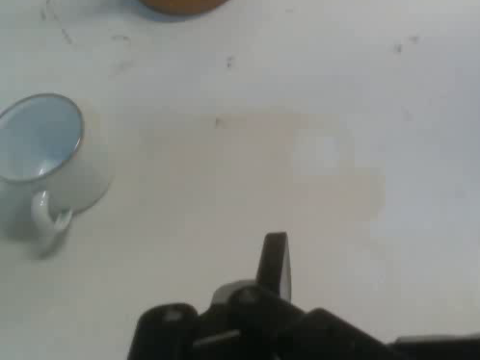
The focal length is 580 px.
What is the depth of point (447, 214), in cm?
53.9
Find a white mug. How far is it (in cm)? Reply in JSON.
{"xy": [54, 153], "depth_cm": 56.4}
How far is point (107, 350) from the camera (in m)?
0.501
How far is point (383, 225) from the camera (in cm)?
53.8
